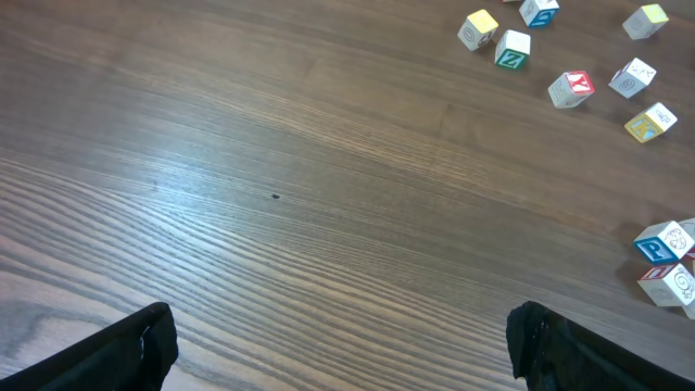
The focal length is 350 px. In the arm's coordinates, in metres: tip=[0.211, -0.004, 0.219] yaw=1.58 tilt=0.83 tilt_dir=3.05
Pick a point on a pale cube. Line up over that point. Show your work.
Pale cube: pixel (667, 282)
Where the gripper would land: (316, 327)
Error right in the image ≈ 0.331 m
Error up in the image ≈ 0.040 m
Image right, in the arm's axes = (cos(yaw), sin(yaw)) = (cos(1.58), sin(1.58)) = (-0.009, 1.000)
Image up, in the arm's axes = (-sin(yaw), cos(yaw)) = (-1.000, -0.009)
Move = error right × image right + error up × image up = 0.331 × (-0.009, 1.000) + 0.040 × (-1.000, -0.009) = (-0.043, 0.331) m
New position = tip + move = (0.211, -0.004) + (-0.043, 0.331) = (0.168, 0.327) m
Distance to move = √((-0.043)² + 0.331²) = 0.334 m
Lined up before moving (within 0.02 m)? 0.334 ≥ 0.02, so no
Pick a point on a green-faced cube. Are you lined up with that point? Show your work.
Green-faced cube: pixel (513, 52)
Where the gripper would land: (316, 327)
Error right in the image ≈ 0.222 m
Error up in the image ≈ 0.309 m
Image right, in the arm's axes = (cos(yaw), sin(yaw)) = (cos(1.58), sin(1.58)) = (-0.009, 1.000)
Image up, in the arm's axes = (-sin(yaw), cos(yaw)) = (-1.000, -0.009)
Move = error right × image right + error up × image up = 0.222 × (-0.009, 1.000) + 0.309 × (-1.000, -0.009) = (-0.311, 0.219) m
New position = tip + move = (0.211, -0.004) + (-0.311, 0.219) = (-0.100, 0.215) m
Distance to move = √((-0.311)² + 0.219²) = 0.380 m
Lined up (within 0.02 m)? 0.380 ≥ 0.02, so no
